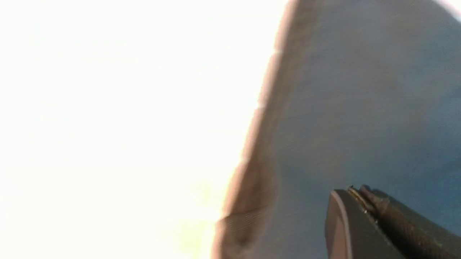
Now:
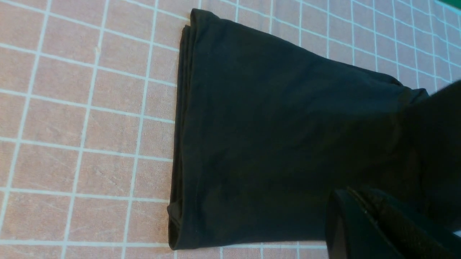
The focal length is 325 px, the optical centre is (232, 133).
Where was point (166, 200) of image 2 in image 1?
out of view
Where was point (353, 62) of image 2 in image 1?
out of view
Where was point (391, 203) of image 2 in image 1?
on the gripper
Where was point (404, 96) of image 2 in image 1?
out of view
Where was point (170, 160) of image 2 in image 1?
out of view
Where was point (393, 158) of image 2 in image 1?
out of view
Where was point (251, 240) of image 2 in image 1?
out of view
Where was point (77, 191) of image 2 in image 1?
out of view
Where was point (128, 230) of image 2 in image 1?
out of view
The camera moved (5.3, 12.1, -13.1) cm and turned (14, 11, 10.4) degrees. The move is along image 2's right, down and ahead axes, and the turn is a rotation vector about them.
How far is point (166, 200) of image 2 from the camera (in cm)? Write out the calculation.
Same point in image 1: out of view, so can't triangulate
Depth: about 31.3 cm
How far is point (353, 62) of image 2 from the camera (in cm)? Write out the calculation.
Same point in image 1: out of view, so can't triangulate
Depth: about 47.3 cm
